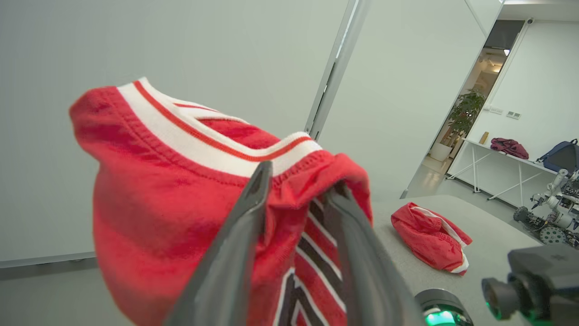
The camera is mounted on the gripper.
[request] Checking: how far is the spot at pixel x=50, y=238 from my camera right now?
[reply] The z-distance from the camera to the spot at pixel x=50, y=238 is 54.4 cm.
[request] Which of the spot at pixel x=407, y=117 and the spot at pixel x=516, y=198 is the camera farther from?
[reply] Out of the spot at pixel x=407, y=117 and the spot at pixel x=516, y=198, the one further from the camera is the spot at pixel x=516, y=198.
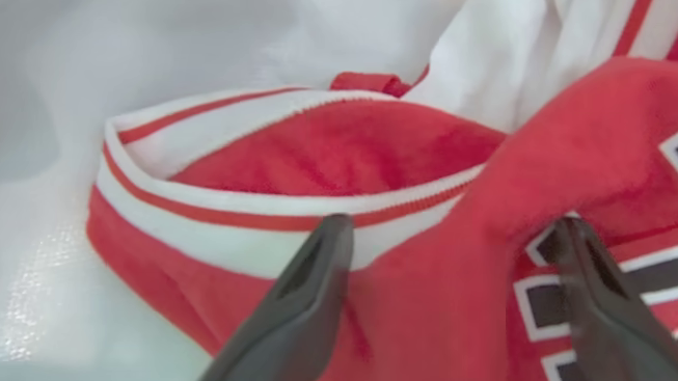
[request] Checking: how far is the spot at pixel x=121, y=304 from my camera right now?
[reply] The z-distance from the camera to the spot at pixel x=121, y=304 is 16.7 cm.
